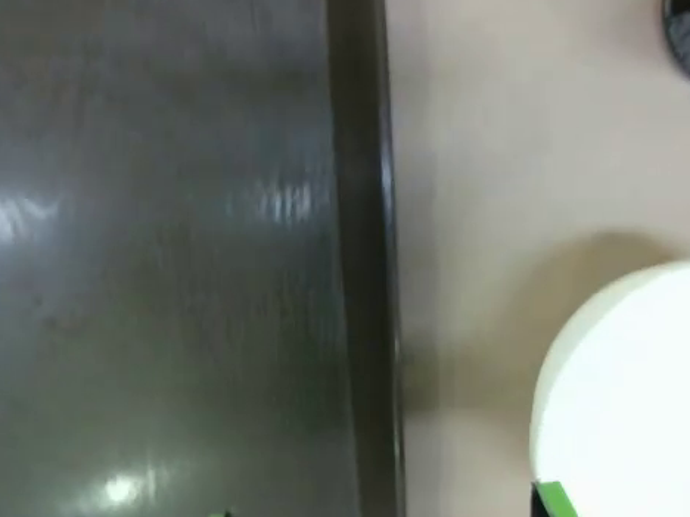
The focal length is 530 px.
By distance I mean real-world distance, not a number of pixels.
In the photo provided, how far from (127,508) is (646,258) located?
0.256 m

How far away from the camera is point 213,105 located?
0.174 m

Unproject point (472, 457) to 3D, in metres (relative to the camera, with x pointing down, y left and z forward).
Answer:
(0.087, -0.057, 0.220)

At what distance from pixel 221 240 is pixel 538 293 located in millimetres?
122

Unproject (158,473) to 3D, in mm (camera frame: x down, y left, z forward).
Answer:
(92, 82, 209)

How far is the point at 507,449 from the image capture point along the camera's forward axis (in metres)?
0.220

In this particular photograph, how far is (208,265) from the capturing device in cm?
18.8

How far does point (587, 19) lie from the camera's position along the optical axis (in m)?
0.175

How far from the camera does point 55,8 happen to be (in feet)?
0.526

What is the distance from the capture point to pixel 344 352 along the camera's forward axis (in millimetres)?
201

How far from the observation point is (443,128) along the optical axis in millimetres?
182

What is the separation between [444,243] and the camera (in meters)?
0.193

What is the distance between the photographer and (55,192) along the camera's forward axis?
0.176m

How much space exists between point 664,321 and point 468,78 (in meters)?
0.108

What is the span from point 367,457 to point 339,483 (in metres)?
0.018

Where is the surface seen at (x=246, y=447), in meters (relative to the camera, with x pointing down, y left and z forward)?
(0.078, 0.041, 0.209)

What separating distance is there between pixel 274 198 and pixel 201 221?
0.027m

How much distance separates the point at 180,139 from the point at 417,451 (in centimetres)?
15.7
